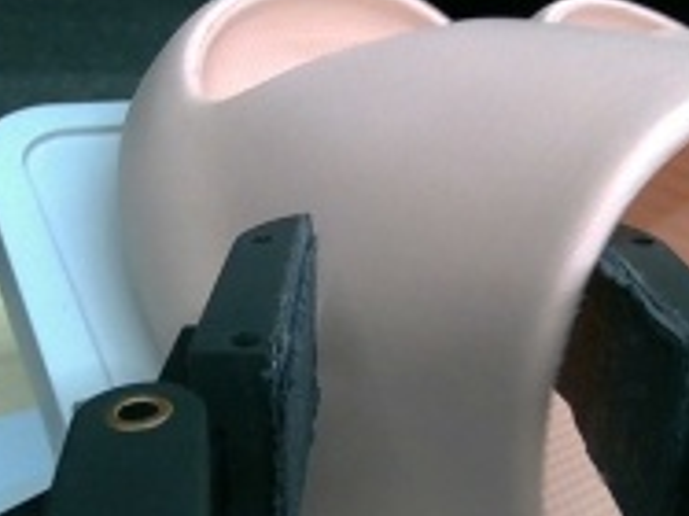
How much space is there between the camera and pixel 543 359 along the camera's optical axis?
74 mm

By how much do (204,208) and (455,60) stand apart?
0.047 metres

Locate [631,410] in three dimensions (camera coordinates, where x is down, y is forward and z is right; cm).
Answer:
(1.5, 7.8, 2.8)

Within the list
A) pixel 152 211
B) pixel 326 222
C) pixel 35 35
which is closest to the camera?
pixel 326 222

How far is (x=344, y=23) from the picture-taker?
0.625 feet

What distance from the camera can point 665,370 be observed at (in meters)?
0.072

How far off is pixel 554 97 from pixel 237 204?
48 mm

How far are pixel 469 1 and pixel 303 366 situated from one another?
5.277ft

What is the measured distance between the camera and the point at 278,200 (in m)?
0.115

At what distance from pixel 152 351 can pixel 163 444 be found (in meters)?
0.084

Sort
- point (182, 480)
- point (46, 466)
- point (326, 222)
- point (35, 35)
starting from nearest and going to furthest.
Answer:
point (182, 480) < point (326, 222) < point (46, 466) < point (35, 35)

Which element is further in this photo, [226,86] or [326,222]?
[226,86]

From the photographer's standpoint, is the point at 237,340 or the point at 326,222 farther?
the point at 326,222

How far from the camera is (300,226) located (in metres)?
0.097

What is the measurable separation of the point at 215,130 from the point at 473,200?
0.063 metres

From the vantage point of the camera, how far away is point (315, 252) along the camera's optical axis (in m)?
0.099

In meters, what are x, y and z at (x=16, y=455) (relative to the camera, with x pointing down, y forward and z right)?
(0.074, 0.308, -0.124)

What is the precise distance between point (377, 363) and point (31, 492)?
0.249 meters

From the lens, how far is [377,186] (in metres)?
0.102

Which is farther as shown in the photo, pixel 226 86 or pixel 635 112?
pixel 226 86

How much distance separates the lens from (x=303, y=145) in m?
0.118

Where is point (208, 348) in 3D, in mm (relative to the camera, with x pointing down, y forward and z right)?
(8, 69, -12)

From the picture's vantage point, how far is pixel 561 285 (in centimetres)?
7.4
